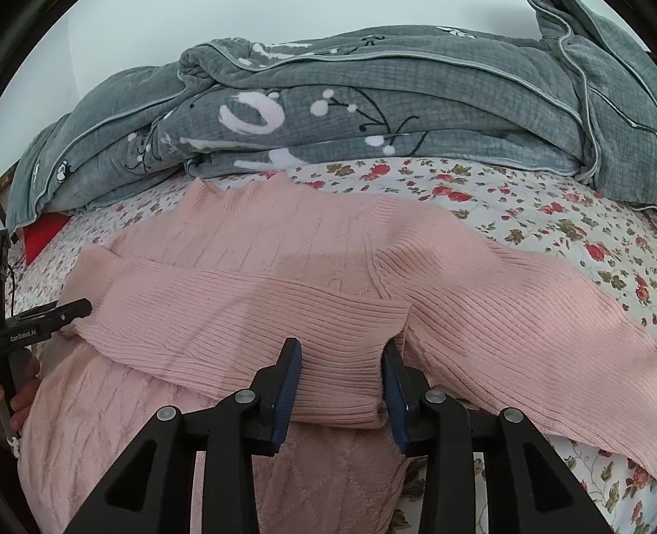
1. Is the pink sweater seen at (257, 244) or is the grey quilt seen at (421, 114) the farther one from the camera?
grey quilt
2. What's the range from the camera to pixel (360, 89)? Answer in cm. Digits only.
26.6
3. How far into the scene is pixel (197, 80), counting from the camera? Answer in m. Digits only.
0.331
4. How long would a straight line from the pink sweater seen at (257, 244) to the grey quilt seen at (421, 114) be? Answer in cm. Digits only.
23.9
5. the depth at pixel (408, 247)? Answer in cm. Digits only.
16.3
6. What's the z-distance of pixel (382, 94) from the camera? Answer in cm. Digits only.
26.3
